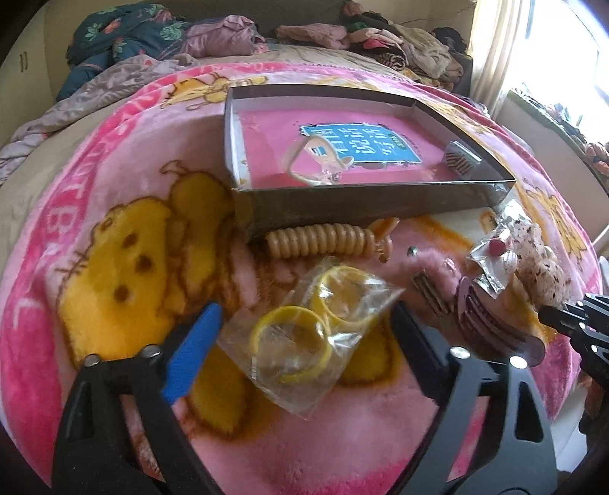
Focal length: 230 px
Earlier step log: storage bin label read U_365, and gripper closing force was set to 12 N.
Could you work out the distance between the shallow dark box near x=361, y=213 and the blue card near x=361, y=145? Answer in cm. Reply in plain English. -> About 12.2 cm.
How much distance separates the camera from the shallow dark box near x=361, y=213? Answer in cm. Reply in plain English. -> Roughly 14.5 cm.
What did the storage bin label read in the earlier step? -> The storage bin label read U_365.
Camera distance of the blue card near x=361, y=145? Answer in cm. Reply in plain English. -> 22.9 cm from the camera.
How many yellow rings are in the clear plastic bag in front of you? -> There are two yellow rings in the clear plastic bag.
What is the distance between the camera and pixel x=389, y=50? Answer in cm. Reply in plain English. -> Estimated at 110.1 cm.
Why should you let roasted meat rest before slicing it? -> Resting lets the juices settle back through the meat, so less of them run out when it is sliced.
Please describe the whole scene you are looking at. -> A bed is covered with a pink blanket that has yellow cartoon animals on it, and a shallow box and several small accessories are spread out on top. Bundled bedding and a pile of clothes lie toward the back of the bed. Bright daylight comes through a window on the right, and black gripper parts show at the bottom and right edges.
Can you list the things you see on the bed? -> I see a shallow dark-edged box with a pink inside, a blue card, a beige coiled item, a clear bag of yellow rings, a dark curved hair clip, a spotted fabric item and a pink blanket, with piles of clothes and bedding behind them.
